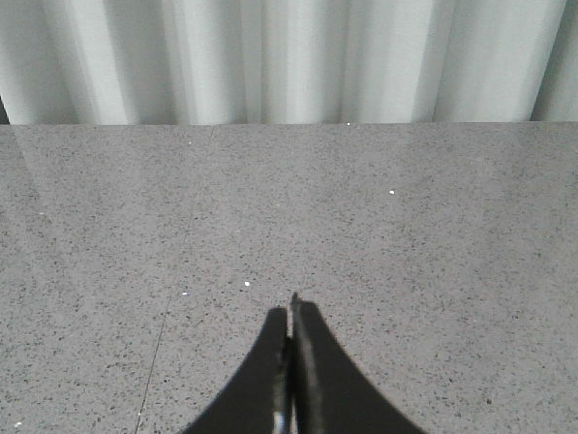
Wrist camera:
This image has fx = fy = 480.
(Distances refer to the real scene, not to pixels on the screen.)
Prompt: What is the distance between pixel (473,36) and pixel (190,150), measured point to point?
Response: 15.7 inches

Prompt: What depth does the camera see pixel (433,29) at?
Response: 23.7 inches

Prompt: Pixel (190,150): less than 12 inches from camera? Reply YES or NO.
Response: NO

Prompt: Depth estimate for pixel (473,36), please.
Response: 24.8 inches

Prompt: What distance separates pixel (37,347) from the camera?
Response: 14.3 inches

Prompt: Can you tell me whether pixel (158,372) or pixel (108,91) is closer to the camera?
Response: pixel (158,372)

